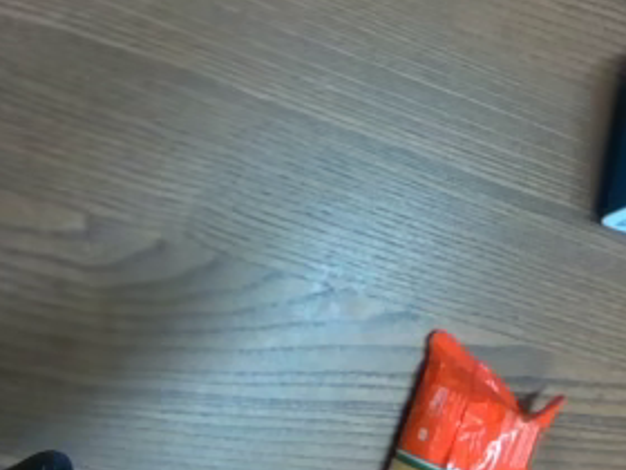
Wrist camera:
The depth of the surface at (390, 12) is 43.6 centimetres.
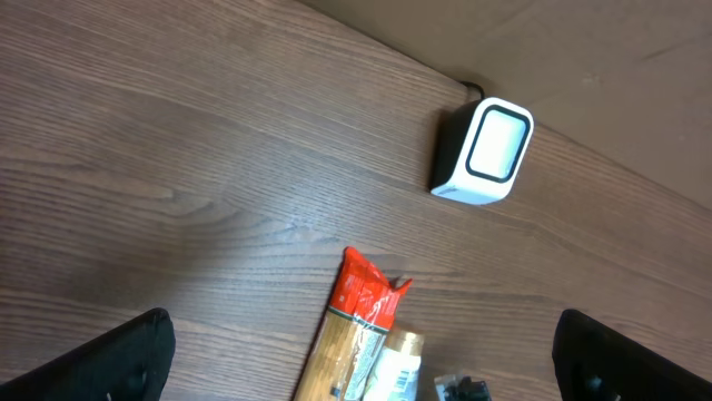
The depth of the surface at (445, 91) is 50.2 centimetres.
